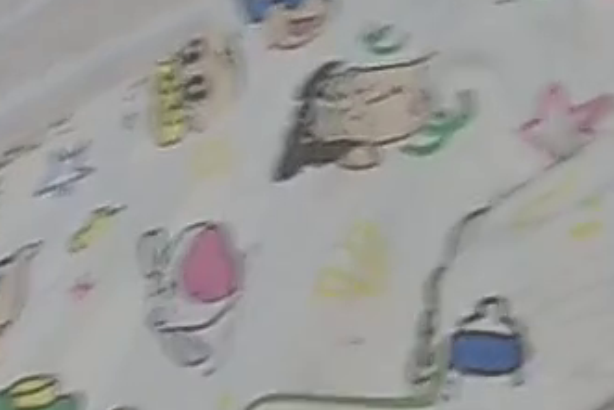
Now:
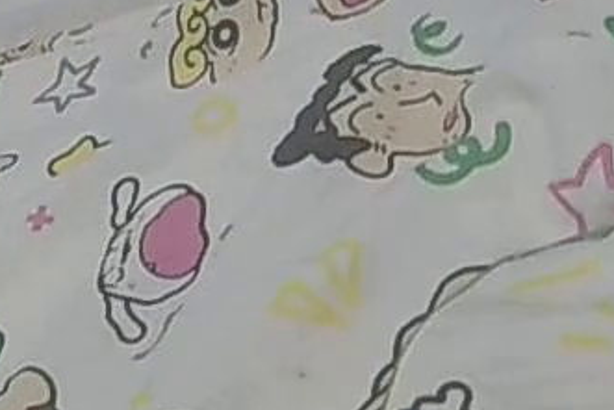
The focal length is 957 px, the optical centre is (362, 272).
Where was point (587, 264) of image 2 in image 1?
[566, 179]
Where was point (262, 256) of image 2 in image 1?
[291, 258]
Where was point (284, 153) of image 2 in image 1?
[282, 169]
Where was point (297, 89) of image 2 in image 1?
[277, 116]
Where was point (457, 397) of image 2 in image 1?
[492, 310]
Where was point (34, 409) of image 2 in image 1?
out of view
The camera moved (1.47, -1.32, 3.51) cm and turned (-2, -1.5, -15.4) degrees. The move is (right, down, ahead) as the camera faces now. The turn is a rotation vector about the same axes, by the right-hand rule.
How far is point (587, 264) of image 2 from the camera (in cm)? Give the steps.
In image 1: (566, 179)
Lens distortion: small
Corrected for the turn = (566, 179) rotated by (2, 1.5, 15.4) degrees = (615, 206)
Parallax in y = 206 − 264 = -58 px
Pixels from centre = 206 − 272 = -66 px
Depth = (focal length × move down − pixels from centre × move ahead) / parallax = (957 × (-1.32) − (-66) × 3.51) / (-58) = (-1263.24 − (-231.66)) / (-58) = -1031.58 / (-58) = 17.8 cm
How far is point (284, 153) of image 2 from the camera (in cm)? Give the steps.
In image 1: (282, 169)
Lens distortion: small
Corrected for the turn = (282, 169) rotated by (2, 1.5, 15.4) degrees = (341, 121)
Parallax in x = 341 − 284 = 57 px
Pixels from centre = 341 − 362 = -21 px
Depth = (focal length × move right − pixels from centre × move ahead) / parallax = (957 × 1.47 − (-21) × 3.51) / 57 = (1406.79 − (-73.71)) / 57 = 1480.5 / 57 = 26.0 cm
